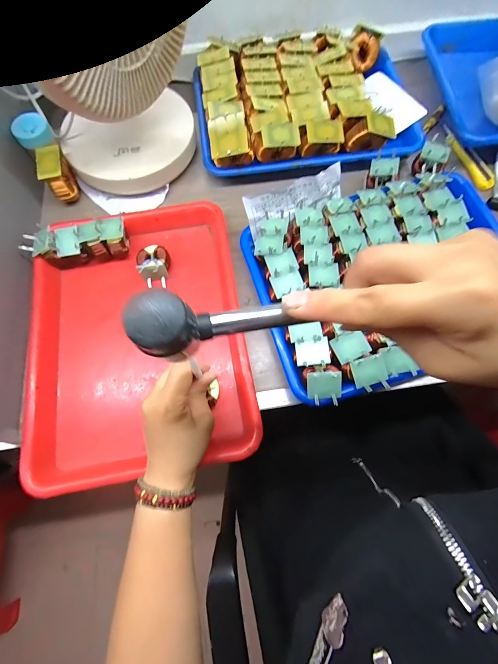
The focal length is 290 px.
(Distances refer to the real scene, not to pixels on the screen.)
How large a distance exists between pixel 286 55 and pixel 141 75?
0.25 meters

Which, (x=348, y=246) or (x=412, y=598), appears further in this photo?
(x=348, y=246)

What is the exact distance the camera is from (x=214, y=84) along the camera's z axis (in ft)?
1.39

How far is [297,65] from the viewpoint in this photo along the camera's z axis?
0.44m

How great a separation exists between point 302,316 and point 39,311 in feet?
1.12

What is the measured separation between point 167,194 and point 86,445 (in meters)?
0.36

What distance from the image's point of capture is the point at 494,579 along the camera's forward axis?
0.526 feet

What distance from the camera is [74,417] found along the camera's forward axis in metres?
0.34

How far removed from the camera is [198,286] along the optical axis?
1.271 ft

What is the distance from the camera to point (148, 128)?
0.42 meters

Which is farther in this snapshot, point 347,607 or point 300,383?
point 300,383

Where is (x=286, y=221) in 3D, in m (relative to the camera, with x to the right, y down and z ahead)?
(0.048, -0.140, 0.368)

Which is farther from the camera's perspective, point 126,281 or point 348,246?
point 126,281

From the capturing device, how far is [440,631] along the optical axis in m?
0.14

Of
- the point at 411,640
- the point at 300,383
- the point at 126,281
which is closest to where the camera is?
the point at 411,640

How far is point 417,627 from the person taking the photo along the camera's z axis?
14.5cm

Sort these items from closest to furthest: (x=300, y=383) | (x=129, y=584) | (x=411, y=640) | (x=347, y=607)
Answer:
1. (x=411, y=640)
2. (x=347, y=607)
3. (x=129, y=584)
4. (x=300, y=383)

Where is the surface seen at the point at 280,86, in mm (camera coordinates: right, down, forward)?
(46, -358, 423)

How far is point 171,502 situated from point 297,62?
0.60m

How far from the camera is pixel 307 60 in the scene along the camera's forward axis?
0.44m

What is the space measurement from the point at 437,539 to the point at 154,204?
1.572ft

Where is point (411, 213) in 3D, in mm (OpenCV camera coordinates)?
(206, -149, 365)

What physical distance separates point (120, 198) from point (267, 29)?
14.81 inches
